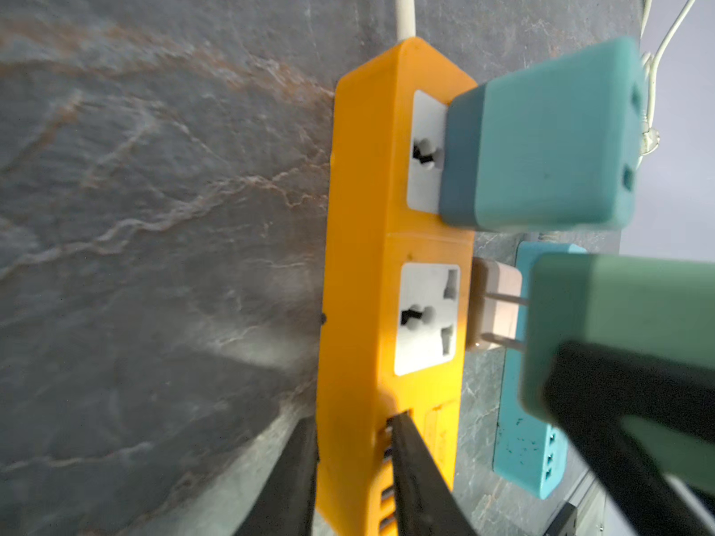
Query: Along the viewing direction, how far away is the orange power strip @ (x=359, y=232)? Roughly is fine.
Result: 97 millimetres.
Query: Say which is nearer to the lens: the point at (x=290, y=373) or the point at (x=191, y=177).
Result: The point at (x=191, y=177).
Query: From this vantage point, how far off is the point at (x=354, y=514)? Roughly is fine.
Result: 98 millimetres.
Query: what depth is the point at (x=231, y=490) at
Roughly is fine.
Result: 96 millimetres.
